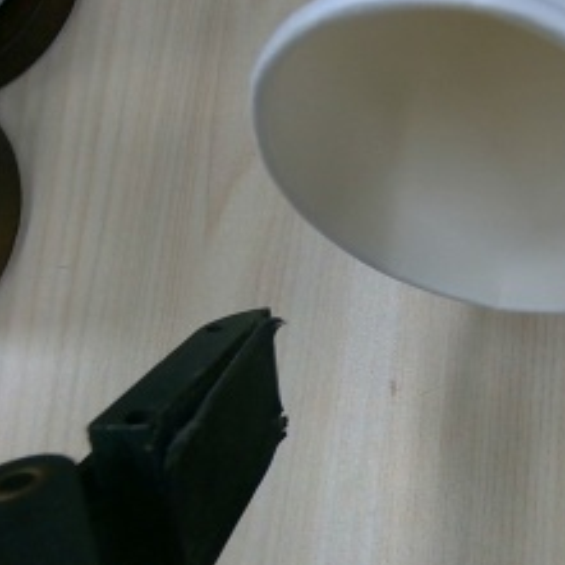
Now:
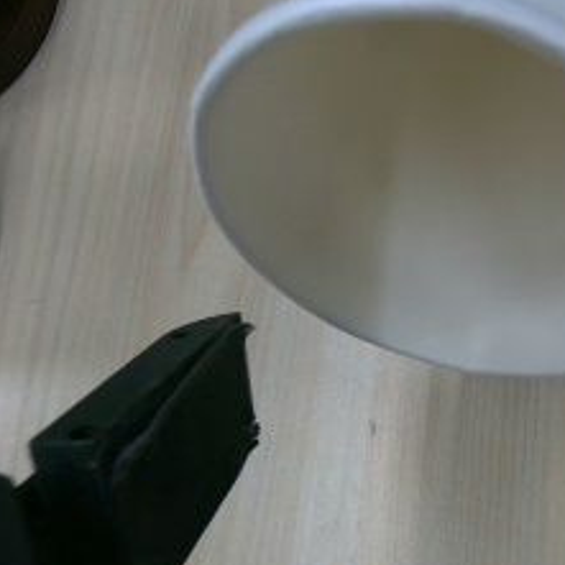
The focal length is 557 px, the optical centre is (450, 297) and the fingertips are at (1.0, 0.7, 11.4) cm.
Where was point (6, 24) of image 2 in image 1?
out of view
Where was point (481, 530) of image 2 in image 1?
[499, 484]
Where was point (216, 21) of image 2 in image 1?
out of view
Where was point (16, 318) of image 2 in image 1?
[48, 283]
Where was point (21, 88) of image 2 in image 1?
[48, 60]
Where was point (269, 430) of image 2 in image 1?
[294, 392]
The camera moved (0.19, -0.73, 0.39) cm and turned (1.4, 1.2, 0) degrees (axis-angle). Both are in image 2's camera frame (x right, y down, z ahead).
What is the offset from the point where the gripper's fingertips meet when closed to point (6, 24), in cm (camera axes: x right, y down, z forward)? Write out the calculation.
Same point in image 1: out of view, so can't triangulate
Depth by eye ≈ 19.8 cm
Right of the camera ≈ -16.0 cm
Down from the camera ≈ -9.8 cm
Offset = (right, down, depth) - fingertips = (-16.0, -9.8, 19.8) - (1.0, 0.7, 11.4) = (-17.0, -10.5, 8.4) cm
Would closing now pinch that exact spot? no
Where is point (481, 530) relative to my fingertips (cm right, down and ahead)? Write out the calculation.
Same point in image 1: (499, 484)
Lens distortion: small
Corrected for the turn = (499, 484) rotated by (-1.4, -1.2, 0) degrees = (488, 499)
Disparity in y = 499 - 530 = -31 px
Pixels from centre = 499 - 297 = 202 px
Depth = (focal length × move down - pixels from centre × move ahead) / disparity = (557 × (-0.73) - 202 × 0.39) / (-31) = (-406.61 - 78.78) / (-31) = -485.39 / (-31) = 15.7 cm
Right of the camera = (x - centre x) × depth / focal length = (481 - 450) × 15.7 / 557 = 0.9 cm
Down from the camera = (y - centre y) × depth / focal length = (530 - 297) × 15.7 / 557 = 6.6 cm
Offset = (right, down, depth) - fingertips = (0.9, 6.6, 15.7) - (1.0, 0.7, 11.4) = (-0.1, 5.9, 4.3) cm
Would closing now pinch that exact spot? no
